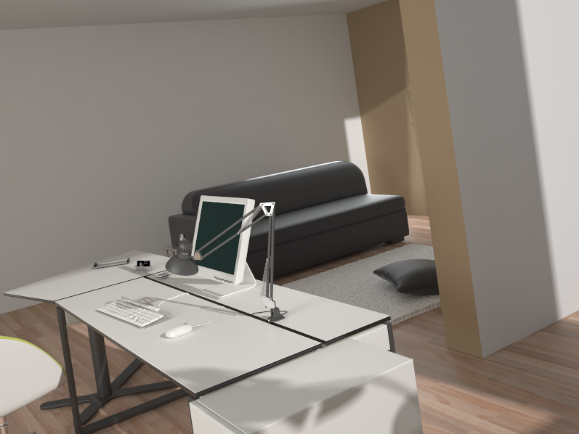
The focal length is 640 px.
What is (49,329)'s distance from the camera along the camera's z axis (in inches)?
207

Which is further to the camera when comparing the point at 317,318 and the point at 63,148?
the point at 63,148

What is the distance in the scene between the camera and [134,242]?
21.9 feet

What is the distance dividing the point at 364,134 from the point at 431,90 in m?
4.85

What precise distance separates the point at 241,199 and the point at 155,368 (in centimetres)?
91

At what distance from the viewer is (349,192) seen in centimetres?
688

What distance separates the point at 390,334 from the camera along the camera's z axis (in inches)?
95.5

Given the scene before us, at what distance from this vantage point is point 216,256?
299 centimetres

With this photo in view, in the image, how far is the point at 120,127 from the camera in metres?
6.48

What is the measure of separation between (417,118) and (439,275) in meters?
0.91

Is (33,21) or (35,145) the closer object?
(33,21)

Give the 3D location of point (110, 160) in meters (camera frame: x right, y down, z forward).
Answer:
(-1.83, -0.58, 6.45)

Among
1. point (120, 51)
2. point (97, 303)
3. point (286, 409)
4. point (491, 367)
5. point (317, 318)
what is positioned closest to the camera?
point (286, 409)

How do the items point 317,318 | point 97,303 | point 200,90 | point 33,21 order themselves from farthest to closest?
point 200,90 → point 33,21 → point 97,303 → point 317,318

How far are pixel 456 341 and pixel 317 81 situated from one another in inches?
188

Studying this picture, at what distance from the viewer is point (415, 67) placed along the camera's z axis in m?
3.56

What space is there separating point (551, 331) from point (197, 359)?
248cm

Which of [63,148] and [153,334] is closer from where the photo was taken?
[153,334]

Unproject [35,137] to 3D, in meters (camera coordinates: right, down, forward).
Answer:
(-2.44, -0.76, 6.01)

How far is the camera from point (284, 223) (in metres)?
5.87

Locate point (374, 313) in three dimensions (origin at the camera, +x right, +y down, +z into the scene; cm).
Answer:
(31, 35, 246)

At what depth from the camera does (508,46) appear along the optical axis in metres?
3.71

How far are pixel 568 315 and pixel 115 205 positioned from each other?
169 inches
